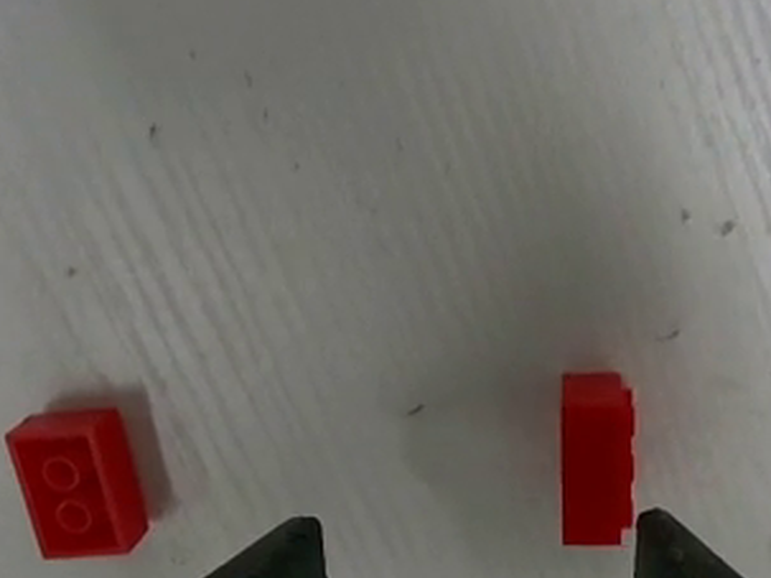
[request] Is the breadth of the red lego at (69, 454) smaller than 0.03 m?
a: Yes
b: No
[reply] a
[request] How far away from the viewer does the red lego at (69, 454) sit?
a: 0.080 m
b: 0.166 m
[reply] b
